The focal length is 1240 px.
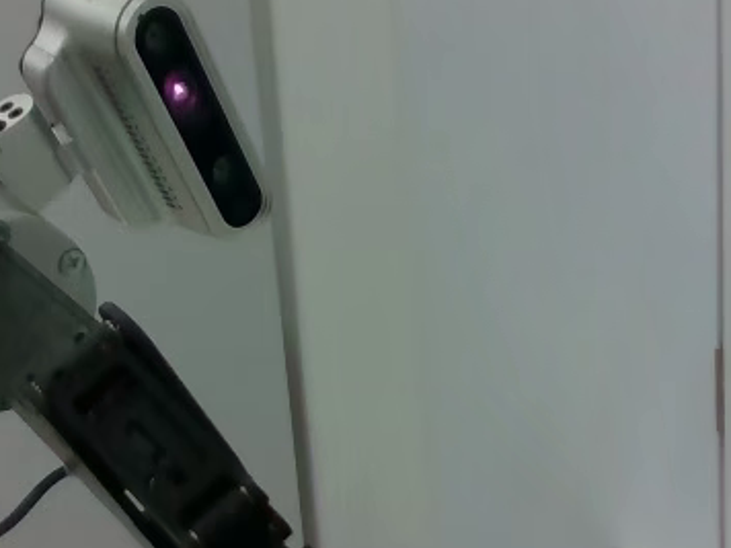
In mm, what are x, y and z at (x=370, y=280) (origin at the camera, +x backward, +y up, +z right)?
(-920, -5, 4)

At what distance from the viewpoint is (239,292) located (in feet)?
3.96

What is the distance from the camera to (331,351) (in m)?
1.03

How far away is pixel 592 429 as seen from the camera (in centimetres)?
65.8

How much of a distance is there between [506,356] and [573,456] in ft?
0.26

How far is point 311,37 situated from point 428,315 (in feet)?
0.87

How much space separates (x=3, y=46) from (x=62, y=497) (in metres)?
0.44

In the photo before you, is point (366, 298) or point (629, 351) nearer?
point (629, 351)

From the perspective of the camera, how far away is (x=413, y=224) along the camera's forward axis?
2.721 feet

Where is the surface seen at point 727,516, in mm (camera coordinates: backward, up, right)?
(-568, -111, 165)

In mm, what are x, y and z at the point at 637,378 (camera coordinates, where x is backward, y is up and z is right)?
(-608, -51, 132)

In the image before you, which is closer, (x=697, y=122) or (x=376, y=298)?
(x=697, y=122)

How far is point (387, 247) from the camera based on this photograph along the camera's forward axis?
879 millimetres

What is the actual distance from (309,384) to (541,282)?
0.45 metres

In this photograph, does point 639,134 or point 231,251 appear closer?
point 639,134

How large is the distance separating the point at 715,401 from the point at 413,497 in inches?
15.28

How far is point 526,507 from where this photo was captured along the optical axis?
2.445ft

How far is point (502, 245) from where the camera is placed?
71.5 centimetres

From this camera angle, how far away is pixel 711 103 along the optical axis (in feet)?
1.72

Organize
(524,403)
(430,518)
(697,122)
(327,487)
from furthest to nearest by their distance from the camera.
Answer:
1. (327,487)
2. (430,518)
3. (524,403)
4. (697,122)

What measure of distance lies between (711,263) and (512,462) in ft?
0.82

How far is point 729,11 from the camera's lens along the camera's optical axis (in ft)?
1.66

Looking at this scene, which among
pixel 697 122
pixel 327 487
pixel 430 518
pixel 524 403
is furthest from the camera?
pixel 327 487
